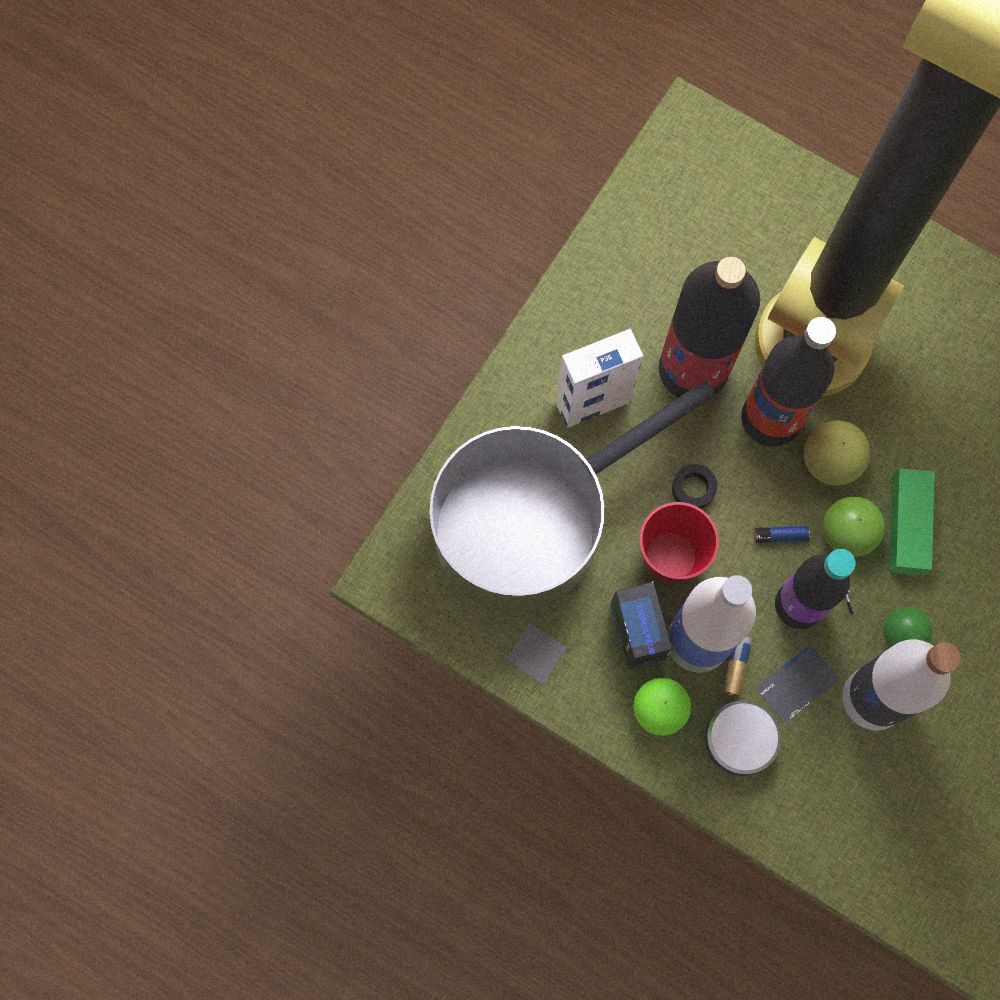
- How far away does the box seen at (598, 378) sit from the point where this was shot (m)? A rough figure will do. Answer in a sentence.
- It's about 1.8 m away.
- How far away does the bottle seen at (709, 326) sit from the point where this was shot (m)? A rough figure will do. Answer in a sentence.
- It's about 1.8 m away.
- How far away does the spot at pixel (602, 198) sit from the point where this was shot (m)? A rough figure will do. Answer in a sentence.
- It's about 2.1 m away.
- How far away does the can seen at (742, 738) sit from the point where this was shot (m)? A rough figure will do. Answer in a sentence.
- It's about 1.9 m away.
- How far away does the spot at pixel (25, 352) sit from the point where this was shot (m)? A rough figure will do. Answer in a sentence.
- It's about 2.7 m away.
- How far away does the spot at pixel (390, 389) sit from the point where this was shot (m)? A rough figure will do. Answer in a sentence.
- It's about 2.7 m away.
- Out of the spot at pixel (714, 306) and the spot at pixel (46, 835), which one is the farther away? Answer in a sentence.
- The spot at pixel (46, 835) is further away.
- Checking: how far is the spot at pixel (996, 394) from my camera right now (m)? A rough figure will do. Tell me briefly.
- 2.0 m.
